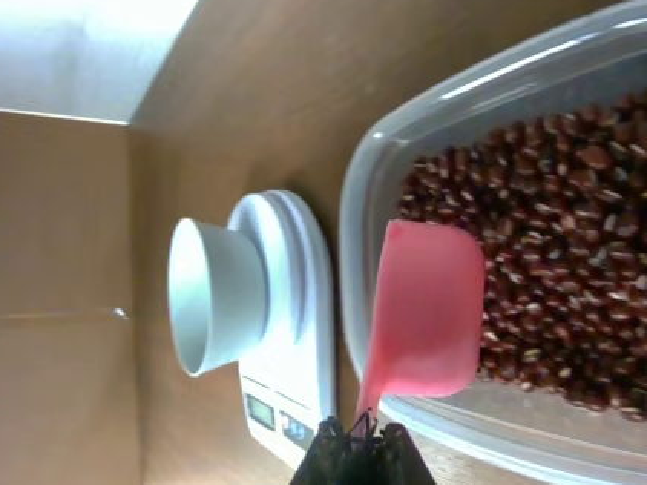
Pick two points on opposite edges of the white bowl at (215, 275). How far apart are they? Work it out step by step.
Real size ≈ 10.2 cm
Edges: (216, 226), (216, 367)
Size in the image = 367 − 226 = 141 px
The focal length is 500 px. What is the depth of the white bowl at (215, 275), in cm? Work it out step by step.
Depth = focal length × real size / size in the image = 500 × 10.2 / 141 = 36.2 cm
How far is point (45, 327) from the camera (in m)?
1.000
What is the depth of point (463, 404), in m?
0.185
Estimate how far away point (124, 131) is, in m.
1.107
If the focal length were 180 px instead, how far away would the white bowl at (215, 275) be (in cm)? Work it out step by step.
Depth = focal length × real size / size in the image = 180 × 10.2 / 141 = 13.0 cm
